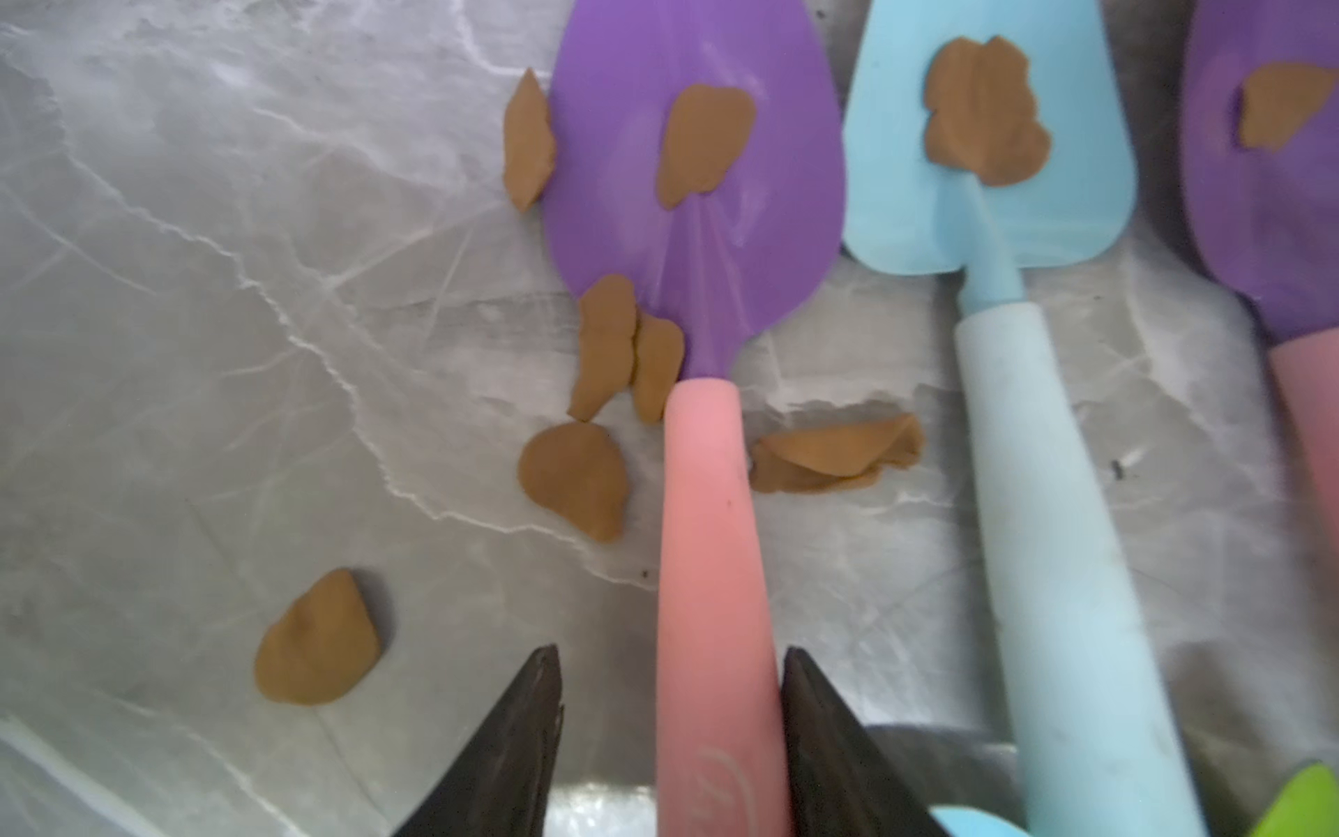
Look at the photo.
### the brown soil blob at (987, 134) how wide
Approximately 0.026 m.

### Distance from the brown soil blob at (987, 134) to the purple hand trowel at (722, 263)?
Approximately 0.073 m.

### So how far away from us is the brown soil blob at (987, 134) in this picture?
Approximately 0.116 m.

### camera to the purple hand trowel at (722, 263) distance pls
Approximately 0.114 m.

